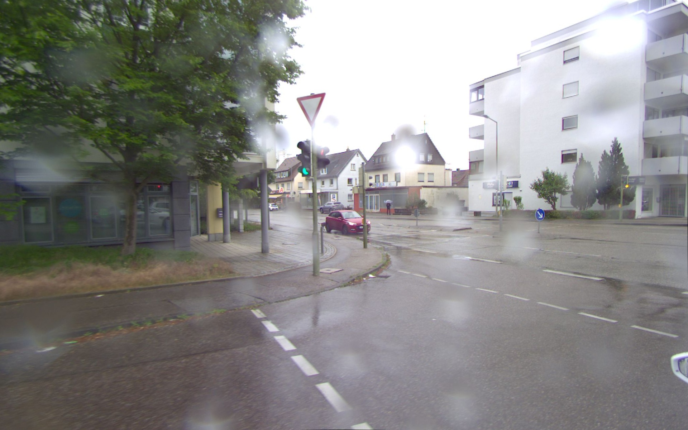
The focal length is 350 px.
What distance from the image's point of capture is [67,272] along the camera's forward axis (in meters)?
6.21

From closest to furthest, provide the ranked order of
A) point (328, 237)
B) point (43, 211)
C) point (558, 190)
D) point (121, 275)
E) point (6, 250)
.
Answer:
point (121, 275)
point (6, 250)
point (43, 211)
point (328, 237)
point (558, 190)

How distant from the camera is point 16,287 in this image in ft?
17.1

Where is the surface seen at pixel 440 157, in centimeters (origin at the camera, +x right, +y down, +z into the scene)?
(1372, -841, 5171)

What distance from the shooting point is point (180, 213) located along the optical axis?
11253mm

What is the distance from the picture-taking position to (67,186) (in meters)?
10.0

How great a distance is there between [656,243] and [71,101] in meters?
18.5

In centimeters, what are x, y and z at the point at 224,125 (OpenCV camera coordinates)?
(-275, -200, 796)

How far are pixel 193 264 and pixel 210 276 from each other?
785mm

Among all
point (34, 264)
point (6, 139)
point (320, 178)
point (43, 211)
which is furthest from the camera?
point (320, 178)

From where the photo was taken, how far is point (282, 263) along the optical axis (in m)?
10.1

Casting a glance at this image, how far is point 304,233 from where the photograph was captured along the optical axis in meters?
20.8

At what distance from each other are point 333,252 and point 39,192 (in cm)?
860

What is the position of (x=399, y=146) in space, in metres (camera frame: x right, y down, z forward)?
(7.74, -10.01, 51.67)

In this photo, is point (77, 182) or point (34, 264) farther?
point (77, 182)

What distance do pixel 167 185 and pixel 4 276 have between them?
5.59 metres

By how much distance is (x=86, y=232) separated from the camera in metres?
10.1

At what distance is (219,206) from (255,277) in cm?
981

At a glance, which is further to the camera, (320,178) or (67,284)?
(320,178)

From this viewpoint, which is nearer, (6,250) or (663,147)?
(6,250)

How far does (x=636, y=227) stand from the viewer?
1868cm

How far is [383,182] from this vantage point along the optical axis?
1885 inches

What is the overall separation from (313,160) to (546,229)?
1463 centimetres
